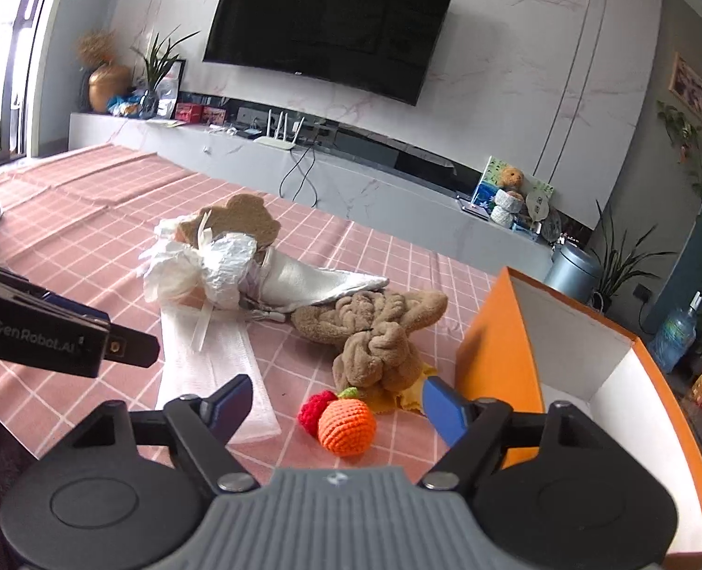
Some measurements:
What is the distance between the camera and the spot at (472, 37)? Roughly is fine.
About 4 ft.
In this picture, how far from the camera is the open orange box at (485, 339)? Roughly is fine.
About 1 ft.
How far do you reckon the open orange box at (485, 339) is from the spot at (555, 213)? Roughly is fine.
About 5 ft.
